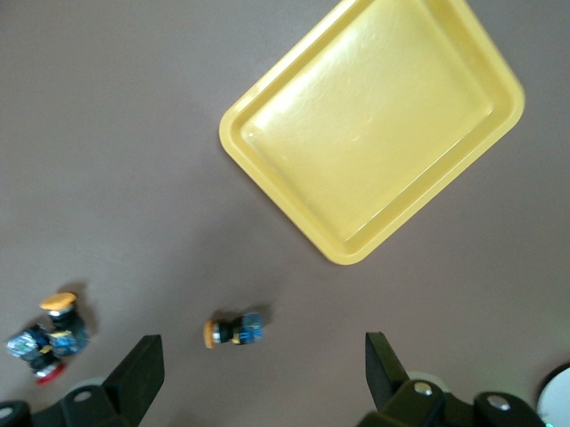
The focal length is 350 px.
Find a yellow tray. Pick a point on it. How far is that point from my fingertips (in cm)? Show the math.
Where the fingertips would meet: pixel (264, 340), depth ≈ 16.4 cm
Yellow tray: pixel (396, 91), depth ≈ 45.2 cm
Forward = object depth - fingertip depth = 45.2 - 16.4 = 28.8 cm
Right of the fingertips ≈ 15.5 cm
Down from the fingertips ≈ -22.3 cm
Straight-line distance = √(forward² + right² + down²) = √(28.8² + 15.5² + (-22.3)²) = 39.6 cm
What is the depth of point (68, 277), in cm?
47.3
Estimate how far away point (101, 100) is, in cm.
42.4
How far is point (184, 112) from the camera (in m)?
0.435
